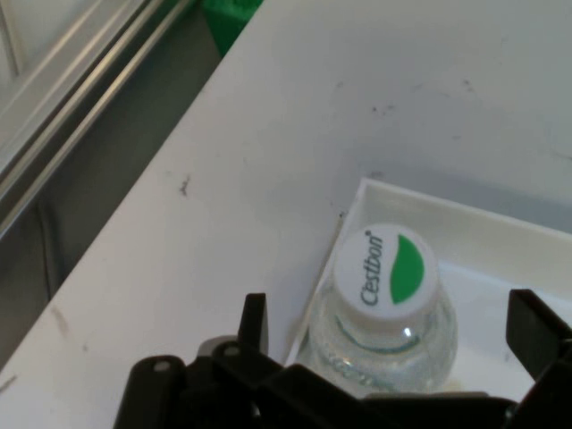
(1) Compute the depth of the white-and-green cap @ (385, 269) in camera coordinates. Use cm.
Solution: Around 16.4 cm
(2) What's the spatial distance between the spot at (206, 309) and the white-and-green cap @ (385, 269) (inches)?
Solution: Around 9.1 in
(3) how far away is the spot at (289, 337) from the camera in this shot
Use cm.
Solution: Around 35.5 cm
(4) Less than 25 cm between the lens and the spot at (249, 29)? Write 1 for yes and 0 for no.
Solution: 0
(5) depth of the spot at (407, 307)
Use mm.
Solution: Around 158 mm
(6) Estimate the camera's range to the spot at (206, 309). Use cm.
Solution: Around 37.4 cm
